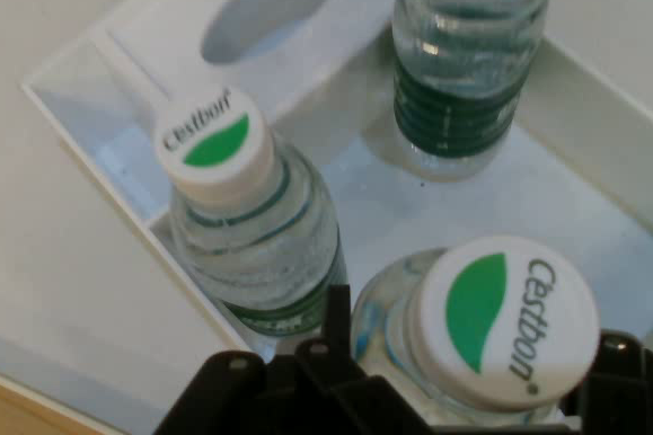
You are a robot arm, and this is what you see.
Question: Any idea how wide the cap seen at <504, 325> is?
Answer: 3.7 cm

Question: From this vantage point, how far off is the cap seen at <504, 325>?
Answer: 13.6 cm

